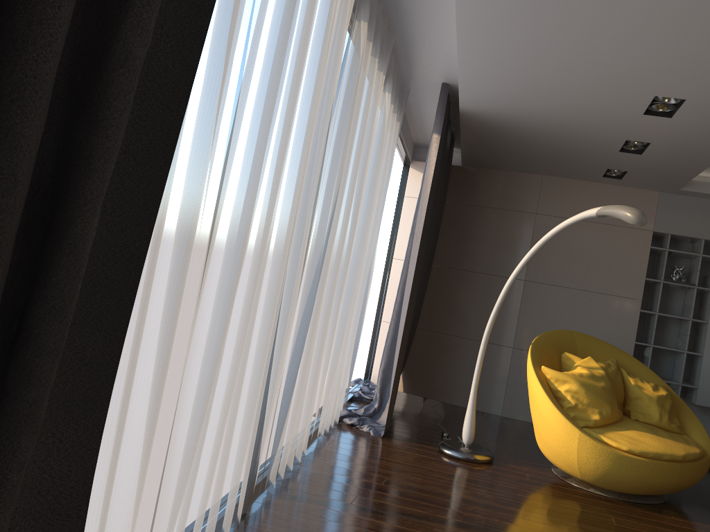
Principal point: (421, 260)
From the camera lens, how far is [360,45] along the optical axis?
122 inches

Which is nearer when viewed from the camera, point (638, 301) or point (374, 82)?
point (374, 82)

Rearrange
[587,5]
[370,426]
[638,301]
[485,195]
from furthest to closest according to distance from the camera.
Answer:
[485,195] → [638,301] → [370,426] → [587,5]

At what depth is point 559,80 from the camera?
3.68 metres

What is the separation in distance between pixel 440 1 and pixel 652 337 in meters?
4.05

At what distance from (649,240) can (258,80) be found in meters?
4.98

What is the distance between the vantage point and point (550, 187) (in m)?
6.25

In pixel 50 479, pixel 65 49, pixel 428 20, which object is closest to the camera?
pixel 65 49

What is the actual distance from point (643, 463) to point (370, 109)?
2.76 meters

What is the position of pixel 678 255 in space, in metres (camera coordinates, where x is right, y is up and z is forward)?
(2.62, 0.05, 6.22)

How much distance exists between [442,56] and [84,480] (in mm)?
3635

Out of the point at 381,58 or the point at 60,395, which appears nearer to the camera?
the point at 60,395

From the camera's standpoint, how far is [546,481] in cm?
407

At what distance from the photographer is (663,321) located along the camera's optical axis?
6.32m

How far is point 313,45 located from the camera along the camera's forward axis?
2.43m

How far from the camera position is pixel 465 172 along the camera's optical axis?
6537 millimetres

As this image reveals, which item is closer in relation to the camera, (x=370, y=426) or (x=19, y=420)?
(x=19, y=420)

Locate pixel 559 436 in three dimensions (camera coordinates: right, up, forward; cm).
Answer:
(86, -111, 383)

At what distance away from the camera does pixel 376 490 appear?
10.8 ft

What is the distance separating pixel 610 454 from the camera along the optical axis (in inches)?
147

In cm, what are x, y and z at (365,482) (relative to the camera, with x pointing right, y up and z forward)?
(-32, -123, 338)

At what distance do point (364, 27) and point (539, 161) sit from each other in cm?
302

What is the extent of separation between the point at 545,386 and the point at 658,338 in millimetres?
2802
